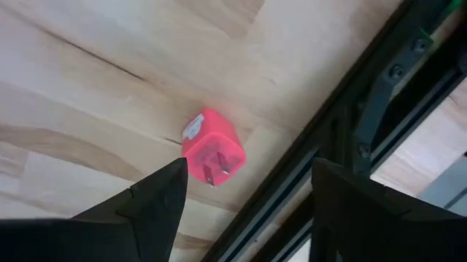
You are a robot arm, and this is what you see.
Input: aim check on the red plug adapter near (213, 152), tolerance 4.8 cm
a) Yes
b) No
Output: a
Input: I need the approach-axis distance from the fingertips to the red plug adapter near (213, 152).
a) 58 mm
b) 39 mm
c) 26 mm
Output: b
